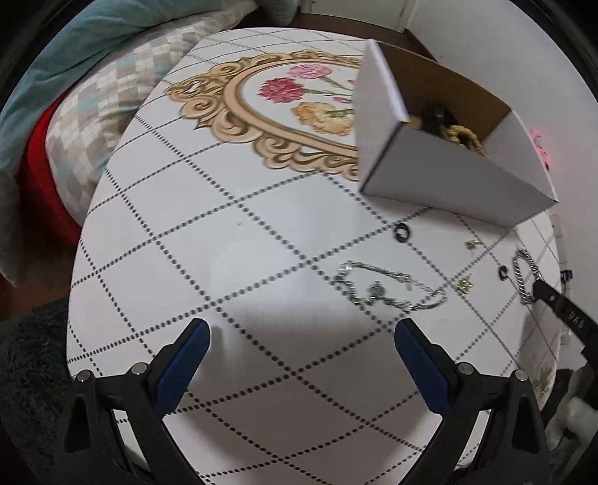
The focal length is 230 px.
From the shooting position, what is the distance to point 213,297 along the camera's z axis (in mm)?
128

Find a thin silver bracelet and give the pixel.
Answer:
[389,289]

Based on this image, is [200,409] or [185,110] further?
[185,110]

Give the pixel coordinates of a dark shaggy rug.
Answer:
(30, 373)

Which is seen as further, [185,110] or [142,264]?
[185,110]

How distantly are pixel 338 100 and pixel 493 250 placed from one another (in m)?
0.202

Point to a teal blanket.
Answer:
[75,56]

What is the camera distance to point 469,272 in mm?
147

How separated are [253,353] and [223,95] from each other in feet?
0.731

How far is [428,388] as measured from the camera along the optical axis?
2.72 inches

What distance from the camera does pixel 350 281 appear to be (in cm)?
13.8

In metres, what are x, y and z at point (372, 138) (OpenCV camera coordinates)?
(0.045, -0.073, 0.127)

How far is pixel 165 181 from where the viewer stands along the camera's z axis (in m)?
0.145

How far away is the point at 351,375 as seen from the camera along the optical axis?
12.3 centimetres

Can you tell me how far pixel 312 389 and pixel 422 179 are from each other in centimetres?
14.7

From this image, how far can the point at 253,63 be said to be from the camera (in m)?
0.192

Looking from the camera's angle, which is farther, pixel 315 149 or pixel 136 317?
pixel 315 149

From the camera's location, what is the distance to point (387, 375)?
0.124 meters

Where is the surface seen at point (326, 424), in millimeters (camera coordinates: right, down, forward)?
(16, 106, 113)

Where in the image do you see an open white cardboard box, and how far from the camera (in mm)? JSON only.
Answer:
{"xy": [449, 175], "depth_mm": 116}

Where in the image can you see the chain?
(525,276)

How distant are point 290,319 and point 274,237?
0.051 meters
